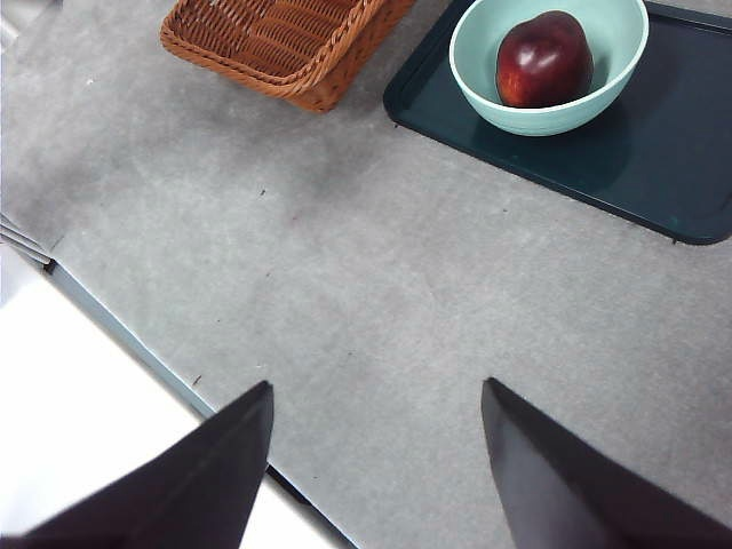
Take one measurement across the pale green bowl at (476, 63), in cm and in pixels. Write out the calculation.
True size ≈ 10.8 cm
Opposite edges: (451, 68), (634, 68)
Apparent size = 634 - 451 = 183 px
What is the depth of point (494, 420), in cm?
10.8
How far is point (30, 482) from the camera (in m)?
0.385
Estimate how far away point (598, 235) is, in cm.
32.7
